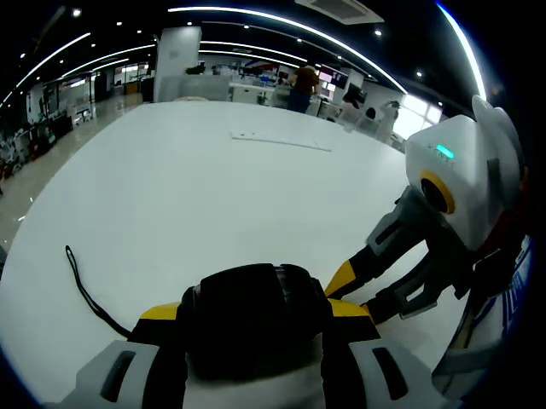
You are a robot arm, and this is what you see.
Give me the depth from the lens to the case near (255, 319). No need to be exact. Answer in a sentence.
From the viewpoint of this photo, the case near (255, 319) is 0.06 m away.

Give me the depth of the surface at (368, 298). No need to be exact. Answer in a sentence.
From the viewpoint of this photo, the surface at (368, 298) is 0.17 m away.

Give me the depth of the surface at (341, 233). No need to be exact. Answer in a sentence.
From the viewpoint of this photo, the surface at (341, 233) is 0.24 m away.

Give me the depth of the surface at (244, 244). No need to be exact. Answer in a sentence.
From the viewpoint of this photo, the surface at (244, 244) is 0.19 m away.

